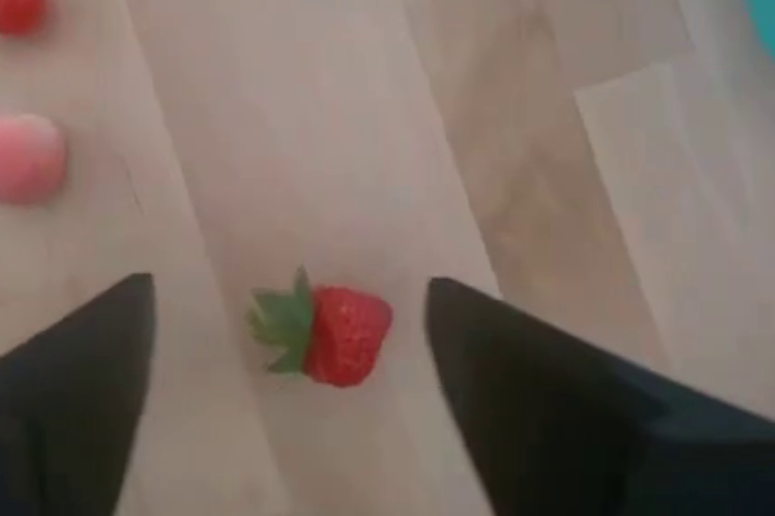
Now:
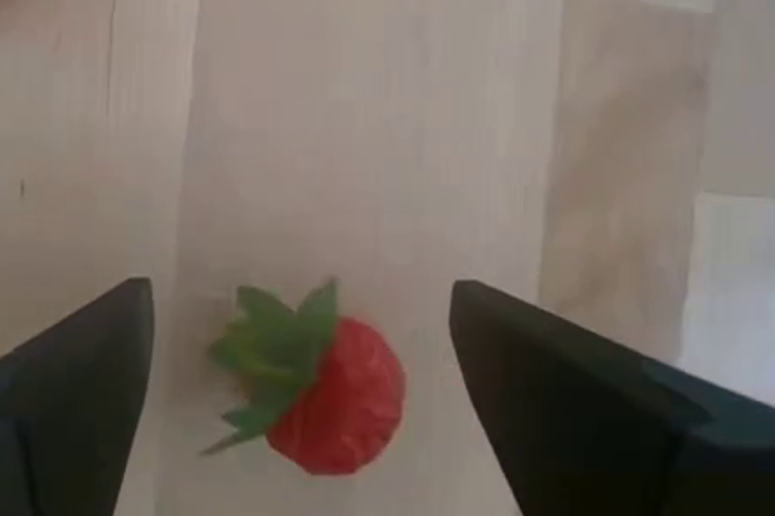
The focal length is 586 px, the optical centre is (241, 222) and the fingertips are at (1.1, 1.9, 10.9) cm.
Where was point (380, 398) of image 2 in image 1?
[355, 329]
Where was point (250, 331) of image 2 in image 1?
[267, 317]
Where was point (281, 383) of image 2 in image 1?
[295, 340]
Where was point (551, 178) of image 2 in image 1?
[448, 135]
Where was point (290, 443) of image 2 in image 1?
[319, 372]
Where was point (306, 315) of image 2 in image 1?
[298, 294]
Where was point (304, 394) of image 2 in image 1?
[313, 341]
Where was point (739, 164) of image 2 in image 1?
[600, 57]
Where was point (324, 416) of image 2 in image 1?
[327, 350]
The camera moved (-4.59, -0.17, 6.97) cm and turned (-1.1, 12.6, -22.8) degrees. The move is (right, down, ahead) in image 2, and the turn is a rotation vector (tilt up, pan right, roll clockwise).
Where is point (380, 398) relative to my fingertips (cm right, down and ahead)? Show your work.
Match in image 1: (355, 329)
Lens distortion: small
Corrected for the turn = (355, 329) rotated by (1.1, -12.6, 22.8) degrees = (181, 327)
Parallax in x = 181 - 380 = -199 px
Pixels from centre = 181 - 241 = -60 px
Depth = (focal length × move right - pixels from centre × move ahead) / parallax = (586 × (-4.59) - (-60) × 6.97) / (-199) = (-2689.74 - (-418.2)) / (-199) = -2271.54 / (-199) = 11.4 cm
Right of the camera = (x - centre x) × depth / focal length = (380 - 241) × 11.4 / 586 = 2.7 cm
Down from the camera = (y - centre y) × depth / focal length = (398 - 222) × 11.4 / 586 = 3.4 cm
Offset = (right, down, depth) - fingertips = (2.7, 3.4, 11.4) - (1.1, 1.9, 10.9) = (1.6, 1.5, 0.5) cm
Between the fingers? maybe
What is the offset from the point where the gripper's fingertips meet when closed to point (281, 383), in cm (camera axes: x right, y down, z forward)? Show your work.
Match in image 1: (295, 340)
Lens distortion: small
Corrected for the turn = (295, 340) rotated by (1.1, -12.6, 22.8) degrees = (121, 316)
Parallax in x = 121 - 281 = -160 px
Pixels from centre = 121 - 241 = -120 px
Depth = (focal length × move right - pixels from centre × move ahead) / parallax = (586 × (-4.59) - (-120) × 6.97) / (-160) = (-2689.74 - (-836.4)) / (-160) = -1853.34 / (-160) = 11.6 cm
Right of the camera = (x - centre x) × depth / focal length = (281 - 241) × 11.6 / 586 = 0.8 cm
Down from the camera = (y - centre y) × depth / focal length = (383 - 222) × 11.6 / 586 = 3.2 cm
Offset = (right, down, depth) - fingertips = (0.8, 3.2, 11.6) - (1.1, 1.9, 10.9) = (-0.3, 1.3, 0.7) cm
Between the fingers? maybe
